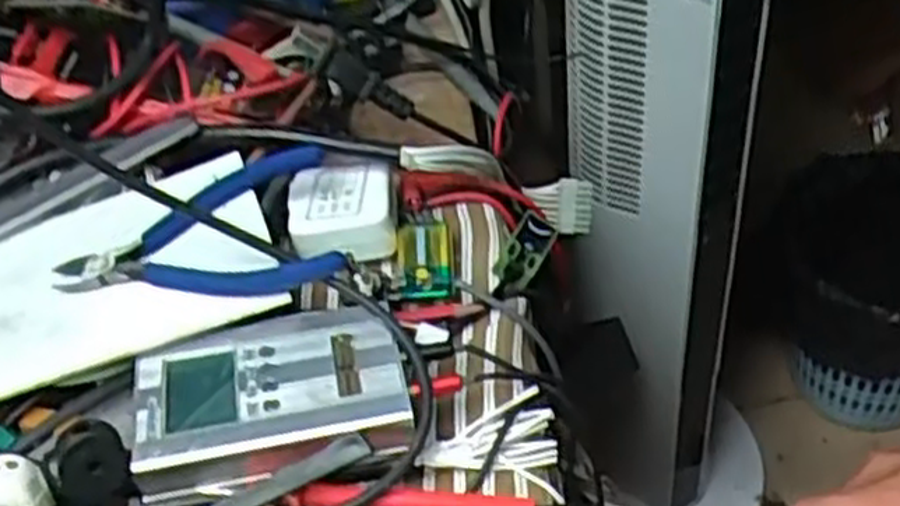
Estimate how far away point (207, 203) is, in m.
0.436
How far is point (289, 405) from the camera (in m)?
0.406
